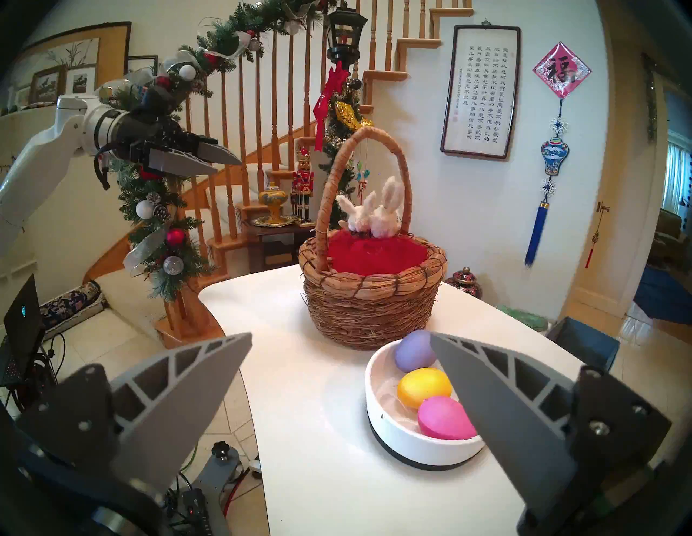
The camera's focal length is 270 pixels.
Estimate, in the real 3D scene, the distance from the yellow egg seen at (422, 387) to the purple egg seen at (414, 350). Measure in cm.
3.9 cm
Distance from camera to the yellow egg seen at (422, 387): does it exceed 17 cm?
yes
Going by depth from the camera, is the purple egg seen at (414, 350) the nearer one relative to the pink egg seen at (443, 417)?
no
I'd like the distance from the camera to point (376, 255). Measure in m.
0.439 m
